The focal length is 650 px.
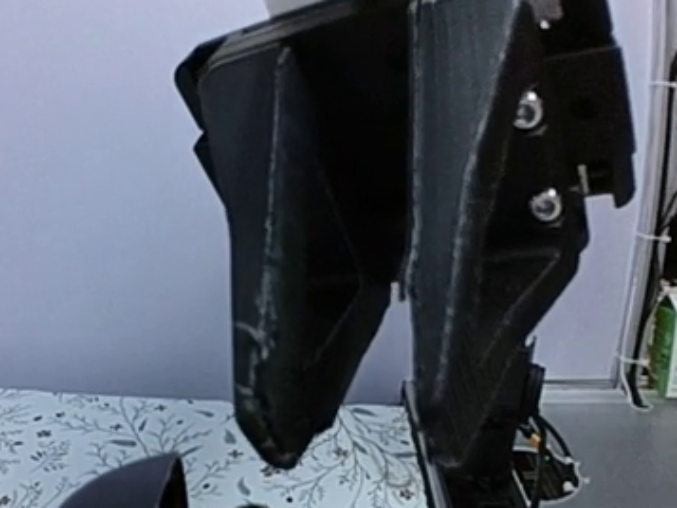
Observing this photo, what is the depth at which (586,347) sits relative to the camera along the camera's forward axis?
0.779 metres

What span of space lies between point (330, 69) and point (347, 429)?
574 millimetres

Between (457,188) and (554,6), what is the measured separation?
0.062 meters

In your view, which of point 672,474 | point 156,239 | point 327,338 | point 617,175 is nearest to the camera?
point 327,338

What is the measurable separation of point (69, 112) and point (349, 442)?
1.593 ft

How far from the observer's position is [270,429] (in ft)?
0.295

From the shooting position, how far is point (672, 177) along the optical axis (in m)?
0.708

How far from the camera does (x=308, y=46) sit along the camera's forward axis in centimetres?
13.1

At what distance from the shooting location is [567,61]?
0.447ft

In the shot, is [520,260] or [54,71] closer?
[520,260]

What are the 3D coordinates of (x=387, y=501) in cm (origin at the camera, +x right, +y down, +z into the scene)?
(4.7, 21.5, 53.7)

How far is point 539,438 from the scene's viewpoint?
61.2 cm

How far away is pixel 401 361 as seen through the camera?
0.764m

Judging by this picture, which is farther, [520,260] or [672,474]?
[672,474]

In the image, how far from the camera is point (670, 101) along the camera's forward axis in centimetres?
68.6

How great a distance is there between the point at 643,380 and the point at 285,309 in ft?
2.614

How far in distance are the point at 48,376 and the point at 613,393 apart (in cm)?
72.8

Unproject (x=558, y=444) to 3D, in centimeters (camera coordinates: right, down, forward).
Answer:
(23.3, 19.2, 62.8)

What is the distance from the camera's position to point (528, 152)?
4.97 inches

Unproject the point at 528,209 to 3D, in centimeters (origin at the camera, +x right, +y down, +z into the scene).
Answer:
(3.9, -1.0, 13.0)

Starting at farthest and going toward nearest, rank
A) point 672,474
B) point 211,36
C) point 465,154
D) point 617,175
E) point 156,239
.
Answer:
1. point 156,239
2. point 211,36
3. point 672,474
4. point 617,175
5. point 465,154

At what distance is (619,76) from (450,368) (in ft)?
0.301

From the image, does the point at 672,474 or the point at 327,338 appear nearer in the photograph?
the point at 327,338
